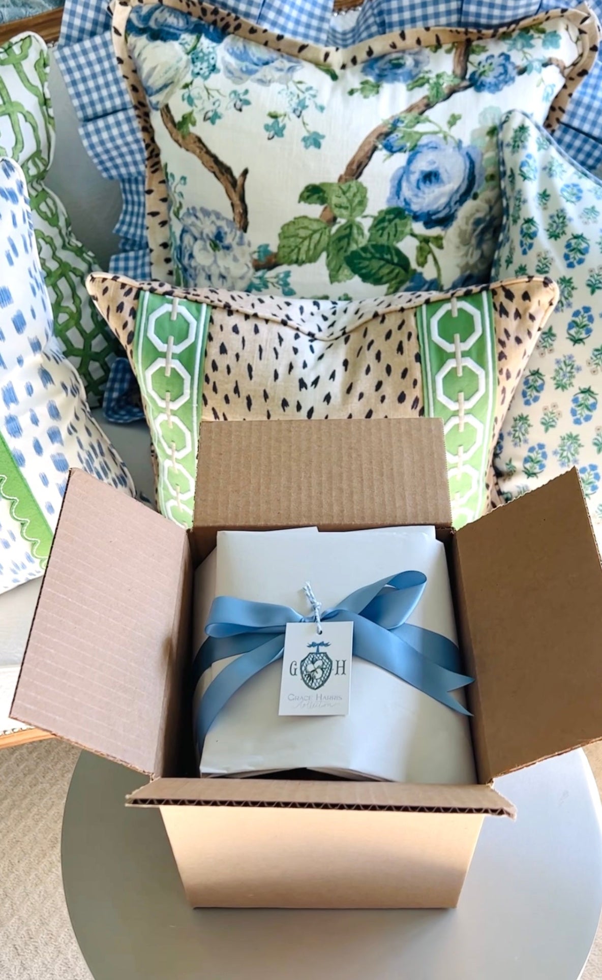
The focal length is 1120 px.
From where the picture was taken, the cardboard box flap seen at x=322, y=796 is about 74 centimetres away.
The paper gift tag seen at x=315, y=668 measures 5 centimetres across.
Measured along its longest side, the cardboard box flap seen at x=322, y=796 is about 25 centimetres.
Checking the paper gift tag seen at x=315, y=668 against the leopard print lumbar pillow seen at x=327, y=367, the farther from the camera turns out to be the leopard print lumbar pillow.
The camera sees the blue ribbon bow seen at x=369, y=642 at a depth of 86 centimetres.
